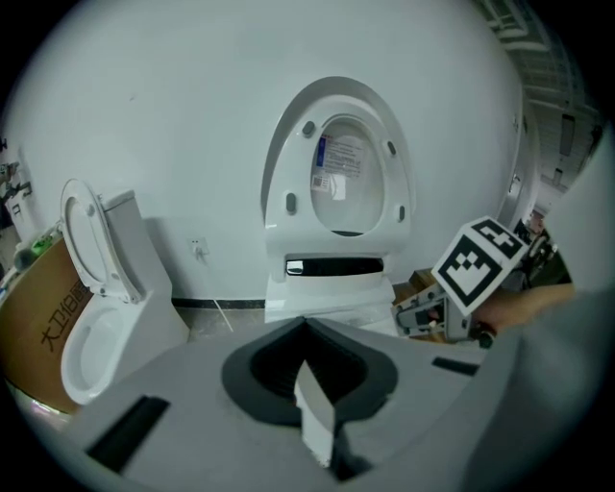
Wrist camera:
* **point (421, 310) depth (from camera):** 0.157 m
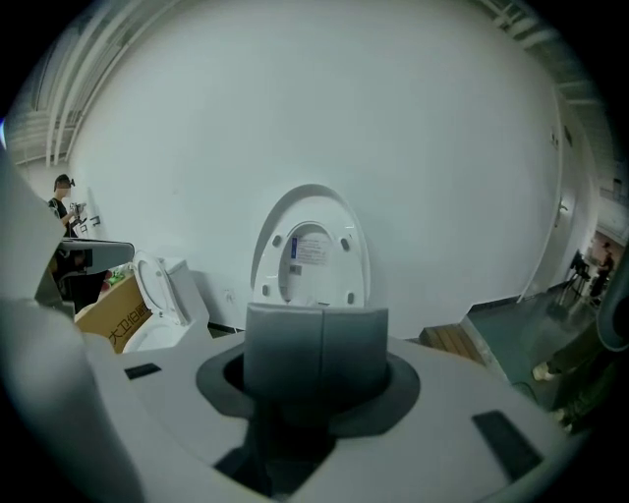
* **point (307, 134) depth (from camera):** 0.444 m
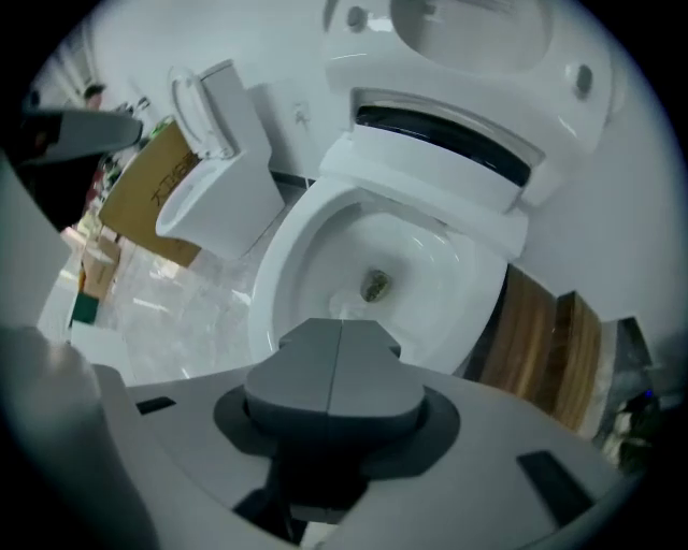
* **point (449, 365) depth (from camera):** 0.176 m
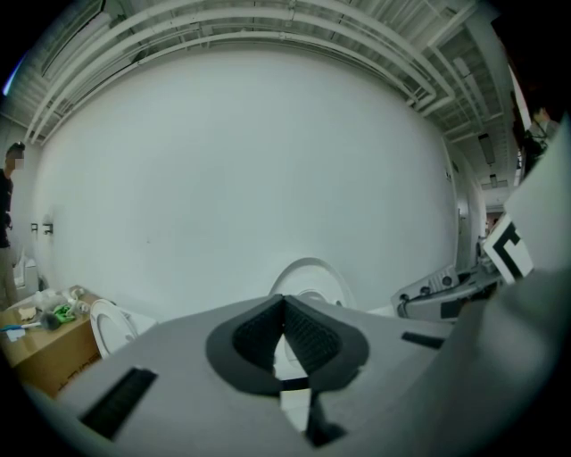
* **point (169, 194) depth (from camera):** 0.481 m
